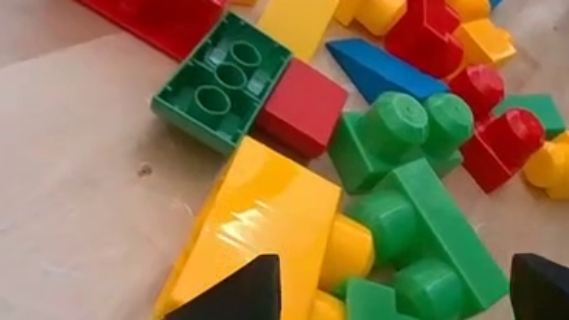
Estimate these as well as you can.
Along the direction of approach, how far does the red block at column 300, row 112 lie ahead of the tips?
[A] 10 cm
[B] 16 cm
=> A
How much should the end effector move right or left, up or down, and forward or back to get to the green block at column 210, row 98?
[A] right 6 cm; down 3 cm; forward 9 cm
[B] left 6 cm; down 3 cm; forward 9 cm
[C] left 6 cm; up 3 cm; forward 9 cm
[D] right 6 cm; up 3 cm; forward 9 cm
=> C
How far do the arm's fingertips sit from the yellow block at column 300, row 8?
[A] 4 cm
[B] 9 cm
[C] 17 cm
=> C
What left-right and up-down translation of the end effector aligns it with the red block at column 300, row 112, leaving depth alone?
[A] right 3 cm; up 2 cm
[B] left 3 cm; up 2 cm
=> B
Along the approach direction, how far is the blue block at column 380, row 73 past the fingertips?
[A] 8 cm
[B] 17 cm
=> B
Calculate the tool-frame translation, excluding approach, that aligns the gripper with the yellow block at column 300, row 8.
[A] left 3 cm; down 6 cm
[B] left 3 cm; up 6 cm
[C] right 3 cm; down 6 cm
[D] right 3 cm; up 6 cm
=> B
